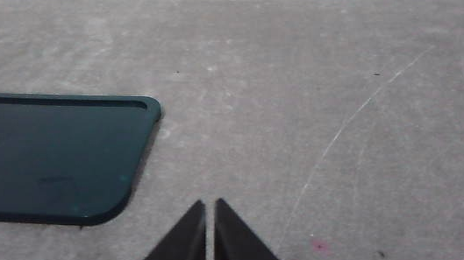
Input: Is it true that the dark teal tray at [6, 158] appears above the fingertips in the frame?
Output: yes
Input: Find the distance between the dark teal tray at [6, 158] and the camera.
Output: 332 mm
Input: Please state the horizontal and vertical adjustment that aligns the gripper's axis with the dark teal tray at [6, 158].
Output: left: 169 mm; down: 79 mm
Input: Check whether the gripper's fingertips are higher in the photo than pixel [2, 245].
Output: yes
